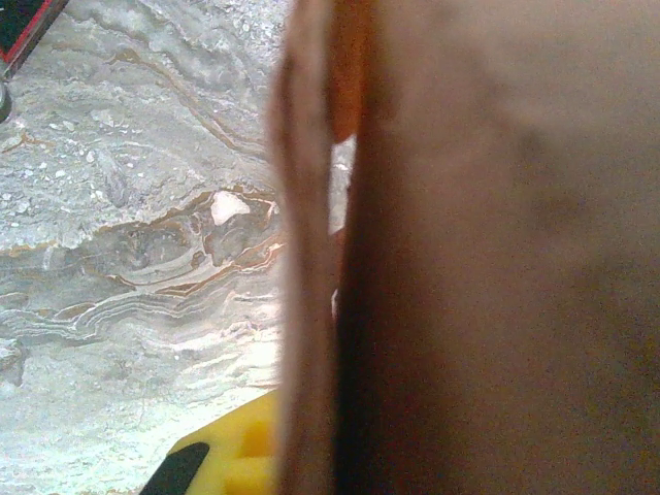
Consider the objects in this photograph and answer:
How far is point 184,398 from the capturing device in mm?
231

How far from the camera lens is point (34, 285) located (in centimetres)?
19.6

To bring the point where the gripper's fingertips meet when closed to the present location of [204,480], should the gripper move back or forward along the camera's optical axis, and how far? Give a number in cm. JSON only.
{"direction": "back", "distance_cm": 3.9}

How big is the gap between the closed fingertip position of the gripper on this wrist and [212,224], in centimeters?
16.2

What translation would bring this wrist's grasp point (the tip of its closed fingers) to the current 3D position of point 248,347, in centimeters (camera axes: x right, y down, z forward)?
(-5.4, 2.5, 15.1)

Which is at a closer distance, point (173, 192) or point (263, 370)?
point (173, 192)

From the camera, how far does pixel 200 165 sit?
0.224m

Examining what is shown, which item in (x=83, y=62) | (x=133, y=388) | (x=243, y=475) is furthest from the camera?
(x=133, y=388)

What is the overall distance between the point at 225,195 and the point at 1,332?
4.99 inches

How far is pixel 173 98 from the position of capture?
0.215 meters

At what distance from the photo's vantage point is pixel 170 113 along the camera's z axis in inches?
8.49

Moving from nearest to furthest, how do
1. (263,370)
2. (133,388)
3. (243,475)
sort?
1. (243,475)
2. (133,388)
3. (263,370)

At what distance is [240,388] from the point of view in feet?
0.802

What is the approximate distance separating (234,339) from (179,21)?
179mm

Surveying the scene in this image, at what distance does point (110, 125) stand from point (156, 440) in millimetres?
173

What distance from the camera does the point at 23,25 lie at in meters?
0.180

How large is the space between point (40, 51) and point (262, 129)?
0.110 meters

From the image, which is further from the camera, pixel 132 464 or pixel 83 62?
pixel 132 464

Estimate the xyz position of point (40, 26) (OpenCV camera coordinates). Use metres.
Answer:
(-0.135, -0.102, 0.184)

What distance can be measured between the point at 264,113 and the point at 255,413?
198mm

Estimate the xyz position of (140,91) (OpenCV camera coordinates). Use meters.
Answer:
(-0.101, -0.082, 0.209)

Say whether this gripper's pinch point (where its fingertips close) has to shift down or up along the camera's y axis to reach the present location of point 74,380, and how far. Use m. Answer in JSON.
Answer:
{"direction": "down", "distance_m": 0.033}

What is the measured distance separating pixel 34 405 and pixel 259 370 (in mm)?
115

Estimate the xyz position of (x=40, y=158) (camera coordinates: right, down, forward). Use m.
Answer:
(-0.142, -0.043, 0.193)

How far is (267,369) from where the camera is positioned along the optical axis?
25.1 cm

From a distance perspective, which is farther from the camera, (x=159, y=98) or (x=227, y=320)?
(x=227, y=320)

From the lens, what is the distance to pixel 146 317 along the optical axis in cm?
21.9
